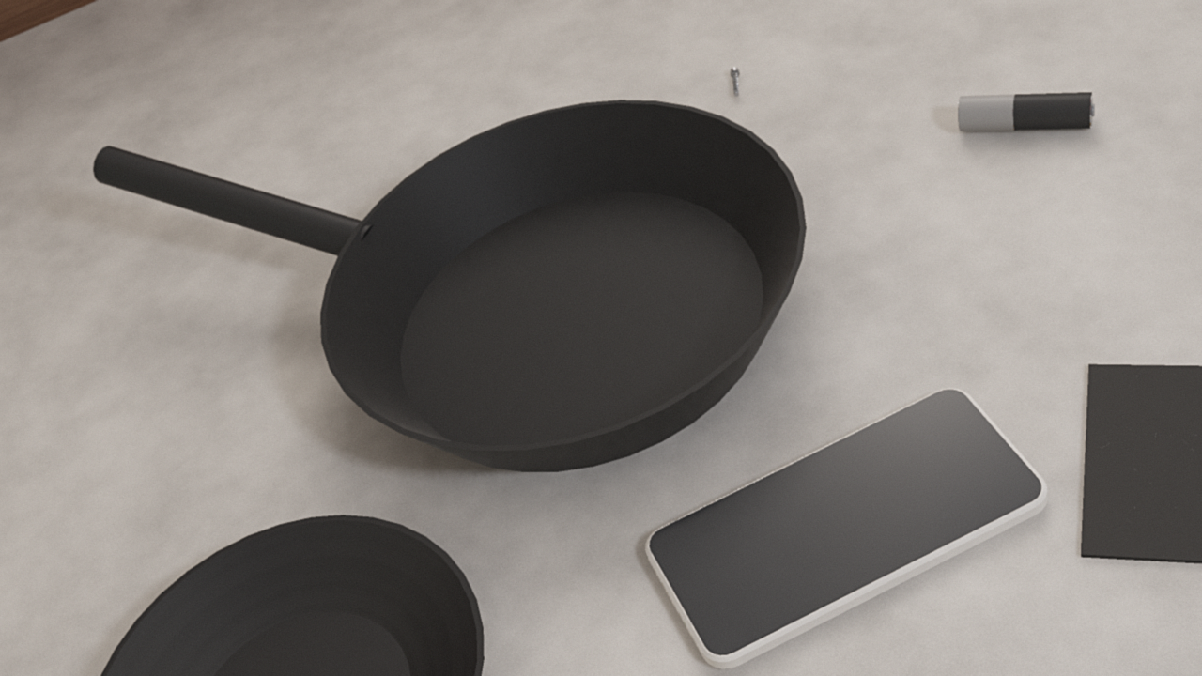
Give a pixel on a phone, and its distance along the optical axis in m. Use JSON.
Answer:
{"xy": [842, 526], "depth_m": 0.624}

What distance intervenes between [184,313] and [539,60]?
0.865 feet

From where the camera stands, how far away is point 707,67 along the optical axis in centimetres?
88.2

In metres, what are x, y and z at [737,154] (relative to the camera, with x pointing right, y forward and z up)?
(0.069, 0.765, 0.093)

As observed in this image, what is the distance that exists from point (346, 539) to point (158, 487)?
0.440 ft

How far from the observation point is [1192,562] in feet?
1.908

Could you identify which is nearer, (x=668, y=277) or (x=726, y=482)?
(x=726, y=482)

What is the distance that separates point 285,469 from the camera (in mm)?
737

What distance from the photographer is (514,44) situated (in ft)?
3.113

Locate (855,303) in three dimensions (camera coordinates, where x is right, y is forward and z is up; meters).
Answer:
(0.121, 0.721, 0.016)

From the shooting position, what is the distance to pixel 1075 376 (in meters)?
0.659

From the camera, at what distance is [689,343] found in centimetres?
72.4

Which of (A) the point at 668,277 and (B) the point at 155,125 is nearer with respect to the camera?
(A) the point at 668,277

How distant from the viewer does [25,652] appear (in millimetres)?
696

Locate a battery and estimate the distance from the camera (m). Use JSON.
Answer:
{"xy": [1025, 112], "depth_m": 0.764}

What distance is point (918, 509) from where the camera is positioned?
2.035 ft

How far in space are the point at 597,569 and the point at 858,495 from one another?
0.115 meters

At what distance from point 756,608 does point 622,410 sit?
0.134 metres

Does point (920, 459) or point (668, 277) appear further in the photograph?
point (668, 277)
